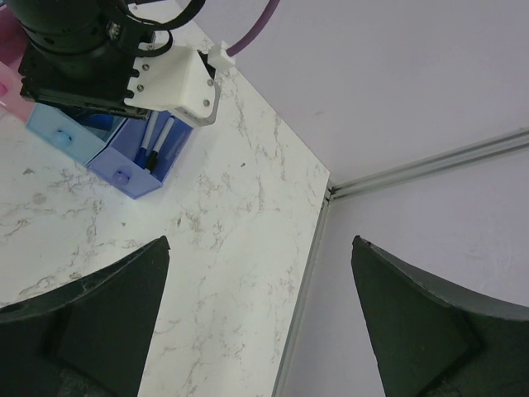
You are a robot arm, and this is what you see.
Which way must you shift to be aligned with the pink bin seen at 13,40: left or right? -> left
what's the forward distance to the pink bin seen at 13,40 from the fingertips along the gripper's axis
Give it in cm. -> roughly 30.3 cm
